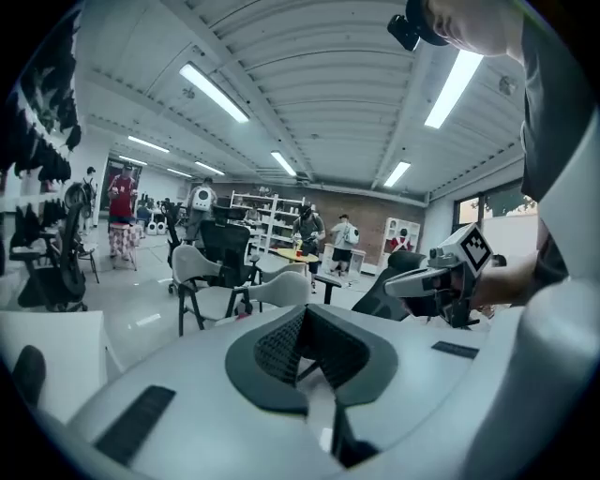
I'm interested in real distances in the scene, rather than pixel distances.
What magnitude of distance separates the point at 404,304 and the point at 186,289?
1054 mm

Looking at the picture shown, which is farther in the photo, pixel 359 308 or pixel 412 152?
pixel 412 152

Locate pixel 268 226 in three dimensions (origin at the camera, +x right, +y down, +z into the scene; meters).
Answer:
(-1.142, -0.354, 4.753)

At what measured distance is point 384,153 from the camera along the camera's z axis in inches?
92.78

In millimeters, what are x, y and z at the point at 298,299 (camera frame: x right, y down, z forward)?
(-22, 404, 862)

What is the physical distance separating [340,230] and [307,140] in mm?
2319

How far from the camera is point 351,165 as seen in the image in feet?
10.781

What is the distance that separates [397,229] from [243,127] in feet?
15.824

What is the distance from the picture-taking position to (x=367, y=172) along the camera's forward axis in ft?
11.219

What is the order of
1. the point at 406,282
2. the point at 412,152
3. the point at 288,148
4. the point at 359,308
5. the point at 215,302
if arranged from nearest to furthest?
the point at 406,282, the point at 215,302, the point at 359,308, the point at 412,152, the point at 288,148

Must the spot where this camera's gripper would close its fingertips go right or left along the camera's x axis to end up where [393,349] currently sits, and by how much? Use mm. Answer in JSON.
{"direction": "right", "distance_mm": 31}

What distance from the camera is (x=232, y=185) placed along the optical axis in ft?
16.975

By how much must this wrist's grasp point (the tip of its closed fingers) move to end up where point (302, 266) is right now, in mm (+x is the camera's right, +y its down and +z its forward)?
(-4, 247, 1281)

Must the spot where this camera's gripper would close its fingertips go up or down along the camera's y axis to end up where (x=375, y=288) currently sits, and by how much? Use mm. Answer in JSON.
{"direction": "down", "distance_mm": 385}

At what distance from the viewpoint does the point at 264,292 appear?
3.179 ft

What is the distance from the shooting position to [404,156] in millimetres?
2286

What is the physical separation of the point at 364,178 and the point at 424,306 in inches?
173.50

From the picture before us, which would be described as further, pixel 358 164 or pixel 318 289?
pixel 358 164

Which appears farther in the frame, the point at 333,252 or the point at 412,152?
the point at 333,252

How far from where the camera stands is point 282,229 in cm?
476.7

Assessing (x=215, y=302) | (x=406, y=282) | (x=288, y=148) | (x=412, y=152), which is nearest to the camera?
(x=406, y=282)

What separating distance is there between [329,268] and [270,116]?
3.812 metres

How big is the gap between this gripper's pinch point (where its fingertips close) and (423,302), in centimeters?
19.5

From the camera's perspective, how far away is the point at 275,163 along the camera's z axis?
4.114 metres

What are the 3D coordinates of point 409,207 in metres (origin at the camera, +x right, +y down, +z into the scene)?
(3.407, -0.925, 3.825)

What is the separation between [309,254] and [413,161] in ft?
9.691

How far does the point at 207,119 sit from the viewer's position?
2.083 metres
